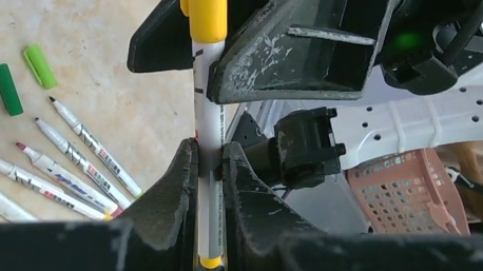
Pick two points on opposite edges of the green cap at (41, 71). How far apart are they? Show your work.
Actual size: about 4.0 cm
Edges: (29, 46), (50, 88)
Size in pixels = sqrt((50 - 29)^2 + (88 - 46)^2) = 47 px
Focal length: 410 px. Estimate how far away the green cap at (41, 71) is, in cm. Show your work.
Depth = focal length * actual size / size in pixels = 410 * 4.0 / 47 = 34.9 cm
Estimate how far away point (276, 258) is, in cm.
4.1
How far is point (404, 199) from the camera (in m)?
0.859
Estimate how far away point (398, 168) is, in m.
0.858
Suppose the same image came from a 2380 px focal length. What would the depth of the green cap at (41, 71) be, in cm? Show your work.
Depth = focal length * actual size / size in pixels = 2380 * 4.0 / 47 = 202.6 cm
